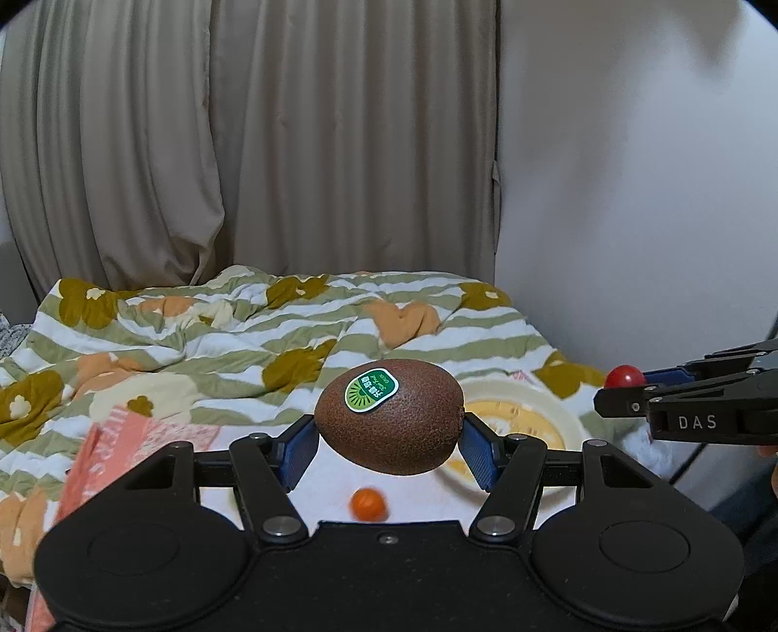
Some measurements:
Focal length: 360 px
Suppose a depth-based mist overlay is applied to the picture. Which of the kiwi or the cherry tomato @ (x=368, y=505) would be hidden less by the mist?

The kiwi

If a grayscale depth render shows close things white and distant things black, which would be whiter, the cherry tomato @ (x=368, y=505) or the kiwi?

The kiwi

